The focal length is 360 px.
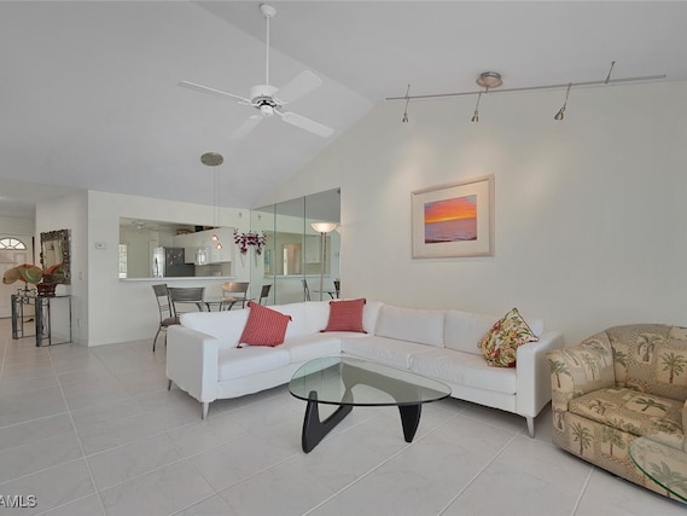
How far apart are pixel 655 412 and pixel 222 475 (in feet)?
8.09

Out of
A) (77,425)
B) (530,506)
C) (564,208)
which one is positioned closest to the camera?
(530,506)

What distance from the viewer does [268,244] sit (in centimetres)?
676

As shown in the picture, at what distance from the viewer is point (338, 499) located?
5.99ft

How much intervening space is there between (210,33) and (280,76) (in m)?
0.80

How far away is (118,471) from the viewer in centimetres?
205

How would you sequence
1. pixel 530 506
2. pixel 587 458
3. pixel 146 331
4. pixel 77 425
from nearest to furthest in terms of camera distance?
1. pixel 530 506
2. pixel 587 458
3. pixel 77 425
4. pixel 146 331

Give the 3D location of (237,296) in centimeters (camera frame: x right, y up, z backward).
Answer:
(-178, -64, -597)

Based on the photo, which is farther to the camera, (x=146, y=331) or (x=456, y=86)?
(x=146, y=331)

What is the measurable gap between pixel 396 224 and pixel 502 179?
135cm

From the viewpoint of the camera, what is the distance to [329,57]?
3407mm

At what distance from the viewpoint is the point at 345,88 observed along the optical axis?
4.21 metres

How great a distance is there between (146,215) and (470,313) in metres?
5.11

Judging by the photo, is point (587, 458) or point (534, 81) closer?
point (587, 458)

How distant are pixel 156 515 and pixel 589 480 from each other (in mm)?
2292

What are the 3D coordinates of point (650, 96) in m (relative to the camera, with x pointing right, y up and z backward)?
(2.35, 1.24, -2.78)

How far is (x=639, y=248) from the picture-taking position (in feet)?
9.27

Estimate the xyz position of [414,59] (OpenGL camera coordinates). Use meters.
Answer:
(0.61, 1.70, -3.09)

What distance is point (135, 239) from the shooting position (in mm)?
9060

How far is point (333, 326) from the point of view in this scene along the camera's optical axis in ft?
13.9

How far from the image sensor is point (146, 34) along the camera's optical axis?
303 centimetres

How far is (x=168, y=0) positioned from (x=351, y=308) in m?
3.32

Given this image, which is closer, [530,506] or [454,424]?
[530,506]
